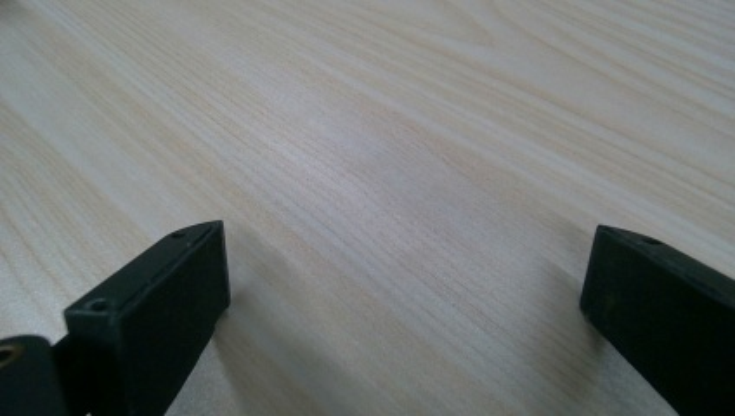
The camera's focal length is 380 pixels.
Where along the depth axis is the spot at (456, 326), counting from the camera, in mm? Around 95 mm
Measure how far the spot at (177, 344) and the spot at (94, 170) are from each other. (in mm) Around 84 mm
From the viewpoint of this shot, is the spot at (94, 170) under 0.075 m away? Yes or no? No
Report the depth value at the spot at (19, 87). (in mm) Around 134 mm
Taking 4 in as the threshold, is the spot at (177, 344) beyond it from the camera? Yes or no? No
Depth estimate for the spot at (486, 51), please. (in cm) Around 14.1 cm
